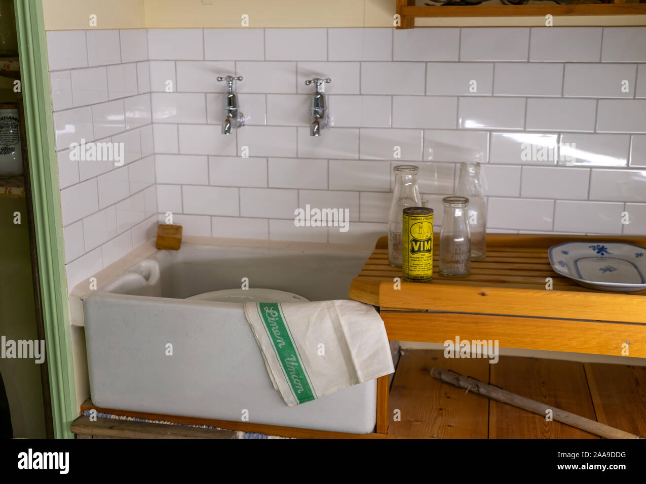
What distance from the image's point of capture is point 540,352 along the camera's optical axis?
2.22 m

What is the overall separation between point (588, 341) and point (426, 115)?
84 cm

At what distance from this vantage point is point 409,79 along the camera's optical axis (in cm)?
205

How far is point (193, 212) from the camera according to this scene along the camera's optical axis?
231cm

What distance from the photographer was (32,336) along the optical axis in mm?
1914

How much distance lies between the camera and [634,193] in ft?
6.57

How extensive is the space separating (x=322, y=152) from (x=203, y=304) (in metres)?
0.70

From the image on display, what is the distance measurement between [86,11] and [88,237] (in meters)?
0.60

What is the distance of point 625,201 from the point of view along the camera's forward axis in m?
2.01

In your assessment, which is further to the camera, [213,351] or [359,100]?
[359,100]

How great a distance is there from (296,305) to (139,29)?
108cm

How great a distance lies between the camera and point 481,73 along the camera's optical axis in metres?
2.00

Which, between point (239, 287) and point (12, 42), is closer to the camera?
point (12, 42)

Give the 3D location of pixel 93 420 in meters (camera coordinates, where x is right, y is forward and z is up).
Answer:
(-0.62, 1.86, -0.48)

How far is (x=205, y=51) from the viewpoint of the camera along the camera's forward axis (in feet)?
7.10

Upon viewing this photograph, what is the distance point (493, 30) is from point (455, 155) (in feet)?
1.22

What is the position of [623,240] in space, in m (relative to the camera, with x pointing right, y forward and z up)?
(0.87, 1.99, 0.00)

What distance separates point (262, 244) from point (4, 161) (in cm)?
80

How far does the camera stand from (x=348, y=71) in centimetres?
209

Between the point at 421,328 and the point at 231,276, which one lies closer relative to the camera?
the point at 421,328

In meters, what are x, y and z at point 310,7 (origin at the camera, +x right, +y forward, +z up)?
(-0.04, 2.06, 0.70)
